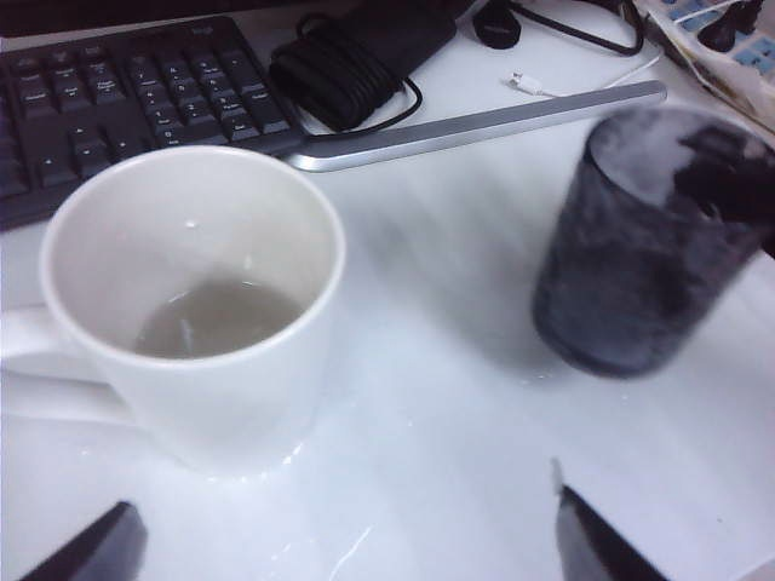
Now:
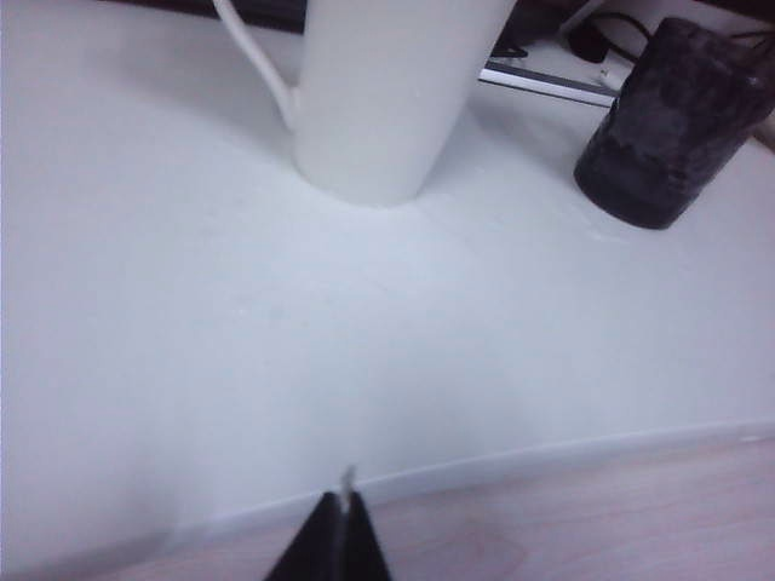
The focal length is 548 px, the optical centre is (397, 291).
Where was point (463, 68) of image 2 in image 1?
[298, 390]
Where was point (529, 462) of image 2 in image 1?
out of view
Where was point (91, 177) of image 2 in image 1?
out of view
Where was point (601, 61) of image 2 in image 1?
[515, 43]
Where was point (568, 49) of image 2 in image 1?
[475, 38]
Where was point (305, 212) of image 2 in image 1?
[187, 521]
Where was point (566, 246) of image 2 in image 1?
[486, 419]
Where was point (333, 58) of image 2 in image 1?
[148, 418]
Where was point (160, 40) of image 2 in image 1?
out of view
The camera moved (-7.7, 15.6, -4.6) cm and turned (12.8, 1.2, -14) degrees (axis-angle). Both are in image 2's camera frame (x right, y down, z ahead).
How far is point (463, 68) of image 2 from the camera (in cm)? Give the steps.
In image 1: (298, 390)
Lens distortion: small
With the camera's turn undone = (298, 390) rotated by (-12.8, -1.2, 14) degrees = (241, 492)
Disparity in y = 492 − 68 = 424 px
Pixels from centre = 492 − 291 = 201 px
Depth = (focal length × move down − pixels from centre × move ahead) / disparity = (548 × 15.6 − 201 × (-4.6)) / 424 = (8548.8 − (-924.6)) / 424 = 9473.4 / 424 = 22.3 cm
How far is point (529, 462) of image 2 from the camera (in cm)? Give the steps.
In image 1: out of view, so can't triangulate
Depth by eye ≈ 19.4 cm
